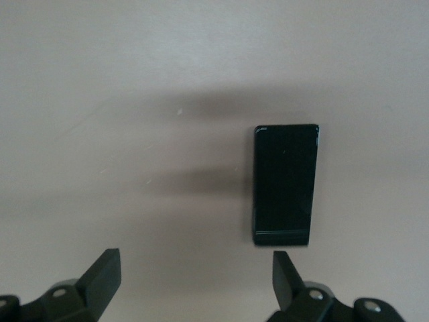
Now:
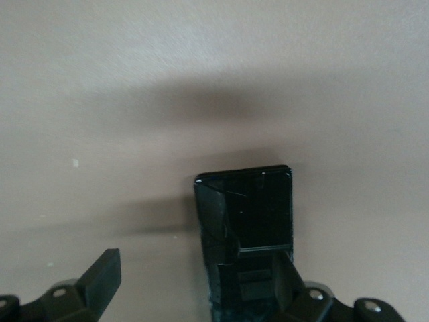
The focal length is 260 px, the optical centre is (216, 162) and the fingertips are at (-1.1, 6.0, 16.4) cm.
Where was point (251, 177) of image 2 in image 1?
[292, 130]
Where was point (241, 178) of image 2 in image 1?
[285, 130]
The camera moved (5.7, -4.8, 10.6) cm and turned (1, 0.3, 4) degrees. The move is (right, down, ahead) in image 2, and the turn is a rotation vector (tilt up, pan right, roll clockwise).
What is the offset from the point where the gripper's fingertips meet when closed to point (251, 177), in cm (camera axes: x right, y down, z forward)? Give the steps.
Same point in image 1: (292, 130)
Lens distortion: small
With the camera's turn undone = (292, 130) rotated by (-1, -0.3, -4) degrees = (288, 129)
Parallax in y = 129 - 177 = -48 px
Pixels from centre = 129 - 162 = -33 px
Depth = (focal length * move down - pixels from centre * move ahead) / parallax = (260 * (-4.8) - (-33) * 10.6) / (-48) = (-1248 - (-349.8)) / (-48) = -898.2 / (-48) = 18.7 cm
Right of the camera = (x - centre x) * depth / focal length = (251 - 216) * 18.7 / 260 = 2.5 cm
Down from the camera = (y - centre y) * depth / focal length = (177 - 162) * 18.7 / 260 = 1.1 cm
From the fingertips = (right, down, depth) - fingertips = (2.5, 1.1, 18.7) - (-1.1, 6.0, 16.4) = (3.6, -4.9, 2.3) cm
Between the fingers? no
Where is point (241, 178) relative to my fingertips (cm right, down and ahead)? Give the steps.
Same point in image 1: (285, 130)
Lens distortion: small
With the camera's turn undone = (285, 130) rotated by (-1, -0.3, -4) degrees = (281, 130)
Parallax in y = 130 - 178 = -48 px
Pixels from centre = 130 - 162 = -32 px
Depth = (focal length * move down - pixels from centre * move ahead) / parallax = (260 * (-4.8) - (-32) * 10.6) / (-48) = (-1248 - (-339.2)) / (-48) = -908.8 / (-48) = 18.9 cm
Right of the camera = (x - centre x) * depth / focal length = (241 - 216) * 18.9 / 260 = 1.8 cm
Down from the camera = (y - centre y) * depth / focal length = (178 - 162) * 18.9 / 260 = 1.2 cm
From the fingertips = (right, down, depth) - fingertips = (1.8, 1.2, 18.9) - (-1.1, 6.0, 16.4) = (2.9, -4.8, 2.5) cm
Between the fingers? no
